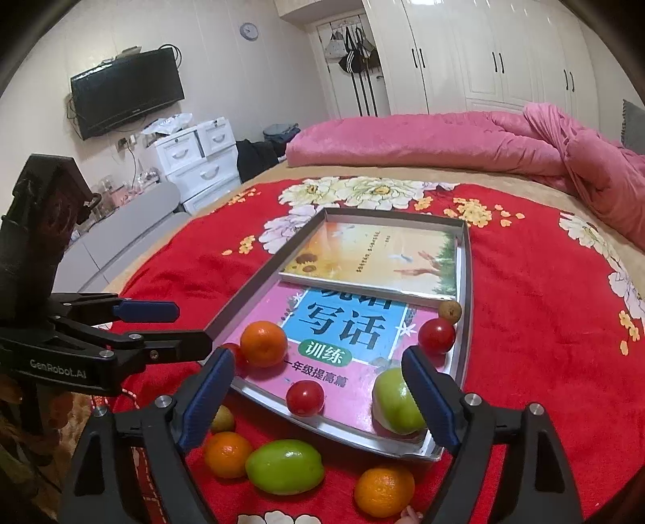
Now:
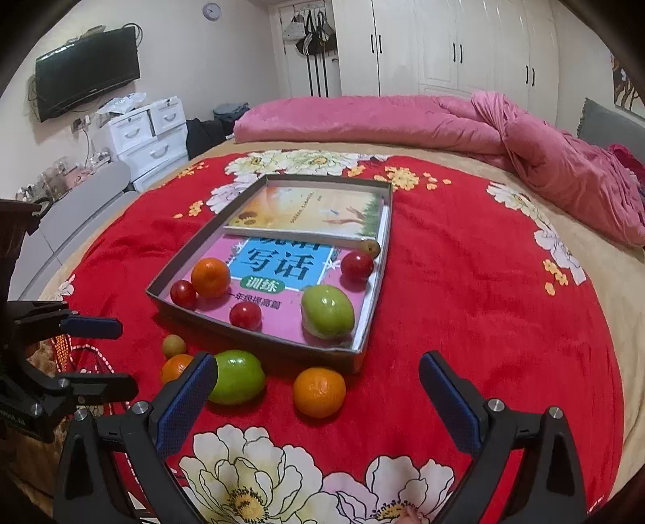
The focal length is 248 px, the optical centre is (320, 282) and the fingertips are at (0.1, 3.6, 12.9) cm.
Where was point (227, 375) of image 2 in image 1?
[282, 472]
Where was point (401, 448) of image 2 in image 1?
out of view
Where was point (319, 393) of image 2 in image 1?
[386, 498]
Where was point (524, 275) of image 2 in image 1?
[604, 333]
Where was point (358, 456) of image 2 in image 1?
out of view
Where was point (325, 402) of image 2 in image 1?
[392, 506]
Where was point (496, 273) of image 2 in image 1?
[578, 335]
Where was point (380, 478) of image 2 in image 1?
out of view
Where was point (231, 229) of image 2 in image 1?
[287, 276]
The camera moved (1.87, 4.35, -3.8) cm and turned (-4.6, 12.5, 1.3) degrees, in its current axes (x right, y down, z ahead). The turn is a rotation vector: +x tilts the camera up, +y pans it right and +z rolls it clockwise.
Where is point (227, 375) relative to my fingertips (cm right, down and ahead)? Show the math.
Same point in image 1: (282, 472)
Lens distortion: too large to triangulate
Estimated depth ≈ 16.2 cm
Right of the camera ≈ -6.7 cm
Down from the camera ≈ 6.8 cm
Offset = (right, down, depth) - fingertips = (-6.7, 6.8, 16.2) - (0.1, 3.6, 12.9) = (-6.8, 3.2, 3.3) cm
Between the fingers? no
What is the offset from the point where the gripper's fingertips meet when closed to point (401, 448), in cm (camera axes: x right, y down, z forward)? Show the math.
Same point in image 1: out of view, so can't triangulate
Estimated depth ≈ 13.2 cm
Right of the camera ≈ 5.5 cm
Down from the camera ≈ 11.2 cm
Offset = (right, down, depth) - fingertips = (5.5, 11.2, 13.2) - (0.1, 3.6, 12.9) = (5.4, 7.6, 0.3) cm
Between the fingers? no
